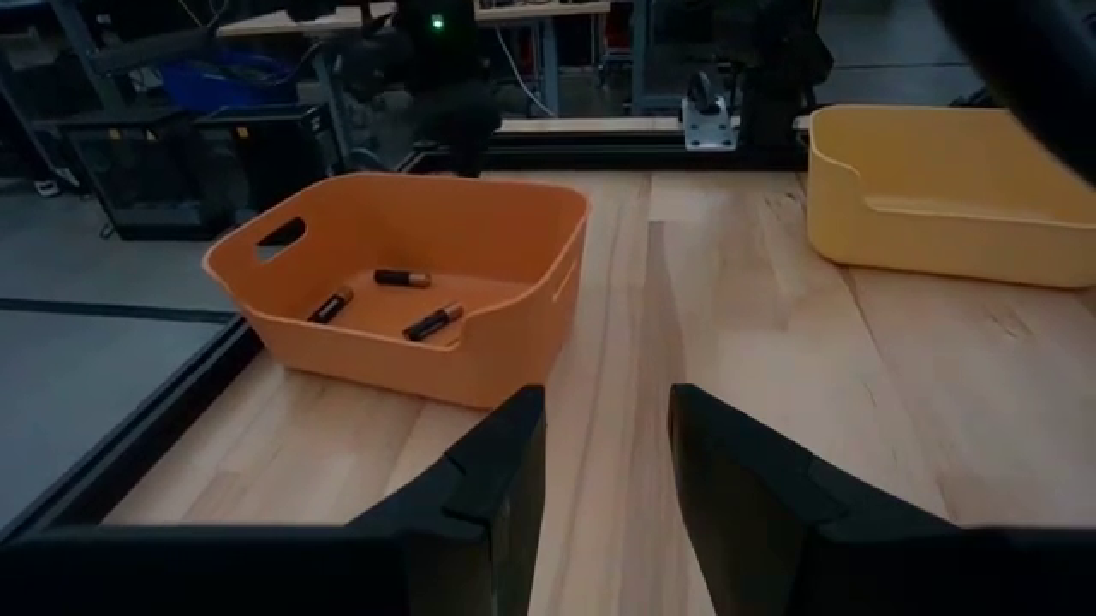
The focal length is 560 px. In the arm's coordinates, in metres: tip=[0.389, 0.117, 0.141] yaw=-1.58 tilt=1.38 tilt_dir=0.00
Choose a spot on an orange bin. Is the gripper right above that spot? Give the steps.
Orange bin: pixel (488, 233)
Spot straight below the gripper: below the picture
Gap right in the picture ≈ -0.058 m
Gap up in the picture ≈ 0.265 m
Picture right, in the arm's axes = (cos(yaw), sin(yaw)) = (cos(-1.58), sin(-1.58)) = (-0.009, -1.000)
Picture up, in the arm's axes = (-sin(yaw), cos(yaw)) = (1.000, -0.009)
Move = gap right × picture right + gap up × picture up = -0.058 × (-0.009, -1.000) + 0.265 × (1.000, -0.009) = (0.266, 0.056) m
New position = tip + move = (0.389, 0.117) + (0.266, 0.056) = (0.655, 0.173) m
Distance to move = √(0.266² + 0.056²) = 0.272 m
Lined up (within 0.02 m)? 0.272 ≥ 0.02, so no
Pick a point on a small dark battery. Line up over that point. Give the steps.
Small dark battery: pixel (442, 313)
Spot straight below the gripper: below the picture
Gap right in the picture ≈ -0.091 m
Gap up in the picture ≈ 0.232 m
Picture right, in the arm's axes = (cos(yaw), sin(yaw)) = (cos(-1.58), sin(-1.58)) = (-0.009, -1.000)
Picture up, in the arm's axes = (-sin(yaw), cos(yaw)) = (1.000, -0.009)
Move = gap right × picture right + gap up × picture up = -0.091 × (-0.009, -1.000) + 0.232 × (1.000, -0.009) = (0.233, 0.089) m
New position = tip + move = (0.389, 0.117) + (0.233, 0.089) = (0.622, 0.206) m
Distance to move = √(0.233² + 0.089²) = 0.249 m
Lined up to begin with (within 0.02 m)? 0.249 ≥ 0.02, so no
